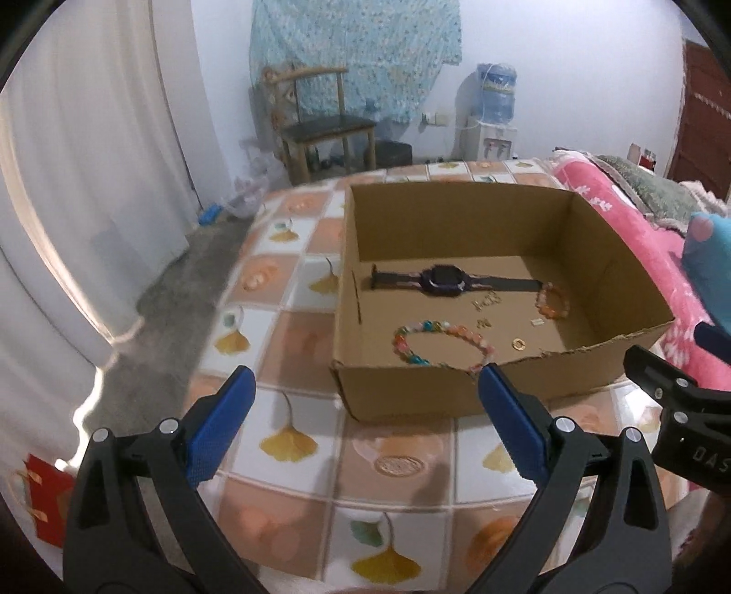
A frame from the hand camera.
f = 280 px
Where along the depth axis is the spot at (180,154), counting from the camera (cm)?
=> I'd say 119.6 centimeters.
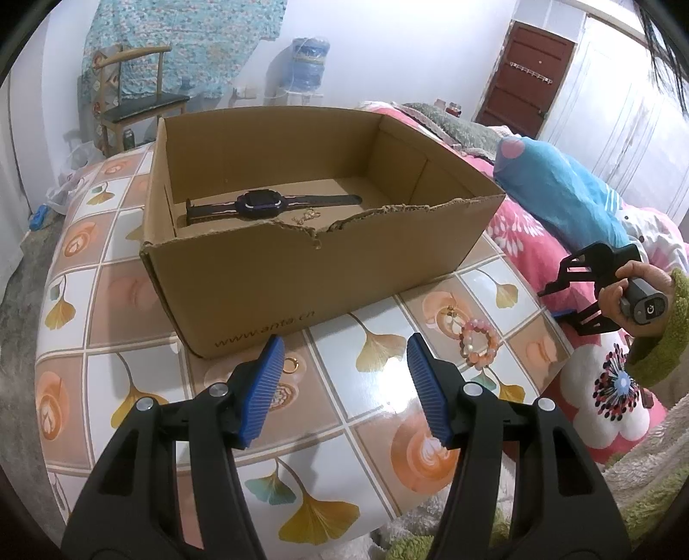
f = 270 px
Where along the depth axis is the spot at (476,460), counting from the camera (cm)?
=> I'd say 4.6 centimeters.
